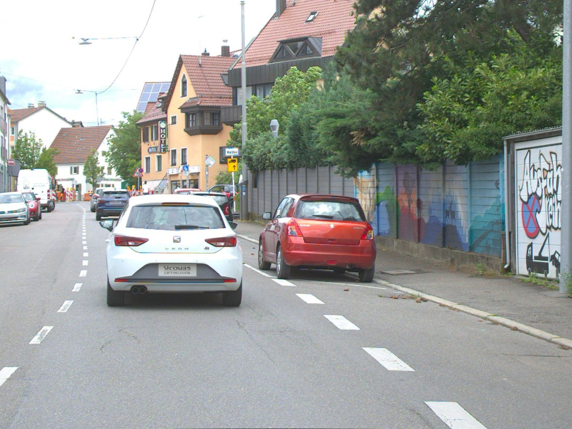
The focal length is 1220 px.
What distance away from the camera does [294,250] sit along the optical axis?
21.0 m

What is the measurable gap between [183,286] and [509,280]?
313 inches

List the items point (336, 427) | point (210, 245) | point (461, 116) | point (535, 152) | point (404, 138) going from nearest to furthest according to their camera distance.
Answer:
point (336, 427) → point (210, 245) → point (535, 152) → point (461, 116) → point (404, 138)

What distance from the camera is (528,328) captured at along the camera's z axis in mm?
14345

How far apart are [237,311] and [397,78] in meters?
9.34

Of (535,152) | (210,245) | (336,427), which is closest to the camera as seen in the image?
(336,427)

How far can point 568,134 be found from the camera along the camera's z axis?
19071 millimetres

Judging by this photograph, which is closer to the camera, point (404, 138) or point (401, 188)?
point (404, 138)

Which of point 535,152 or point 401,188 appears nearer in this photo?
point 535,152

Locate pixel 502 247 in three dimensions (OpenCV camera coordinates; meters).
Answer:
(3.87, 0.58, 22.00)

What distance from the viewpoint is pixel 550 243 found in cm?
1996

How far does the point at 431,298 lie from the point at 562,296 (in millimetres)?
1876

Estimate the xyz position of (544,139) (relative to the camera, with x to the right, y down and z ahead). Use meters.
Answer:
(4.19, -1.21, 19.96)

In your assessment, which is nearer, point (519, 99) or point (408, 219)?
point (519, 99)

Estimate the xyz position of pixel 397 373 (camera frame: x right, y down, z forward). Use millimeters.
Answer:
(961, 1362, 10613)

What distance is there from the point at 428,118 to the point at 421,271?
3.38 metres

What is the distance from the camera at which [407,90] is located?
1015 inches

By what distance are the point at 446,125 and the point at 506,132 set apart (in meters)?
1.54

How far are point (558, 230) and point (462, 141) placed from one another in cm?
299

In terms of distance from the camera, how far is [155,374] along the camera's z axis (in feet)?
33.4

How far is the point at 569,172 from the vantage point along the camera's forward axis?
754 inches

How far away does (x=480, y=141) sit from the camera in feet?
70.4

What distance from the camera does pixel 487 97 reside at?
883 inches
